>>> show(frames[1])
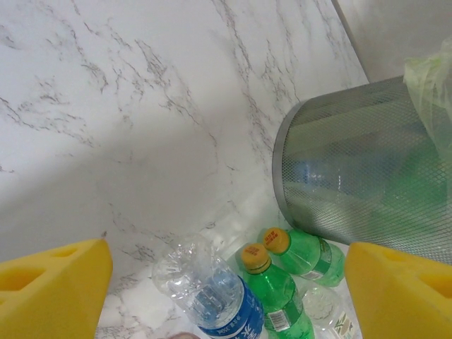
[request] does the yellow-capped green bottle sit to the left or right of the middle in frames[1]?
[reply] right
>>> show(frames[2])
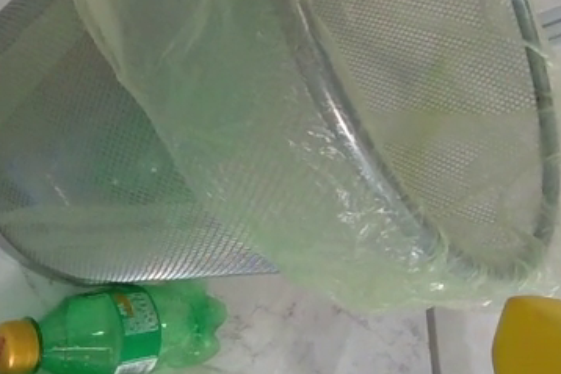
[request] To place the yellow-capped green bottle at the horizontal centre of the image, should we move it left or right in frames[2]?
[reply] right
